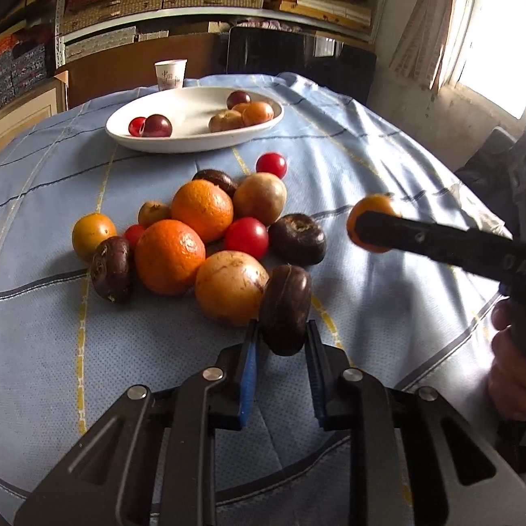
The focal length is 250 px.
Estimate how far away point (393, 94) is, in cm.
122.4
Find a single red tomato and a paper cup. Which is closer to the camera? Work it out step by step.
Single red tomato: pixel (271, 165), depth ≈ 22.6 cm
Paper cup: pixel (170, 75), depth ≈ 37.0 cm
Comparison: 22.6 < 37.0
Closer to the camera: single red tomato
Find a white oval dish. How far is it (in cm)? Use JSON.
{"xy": [194, 138], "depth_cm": 21.4}
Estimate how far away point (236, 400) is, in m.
0.07
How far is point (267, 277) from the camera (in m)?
0.14
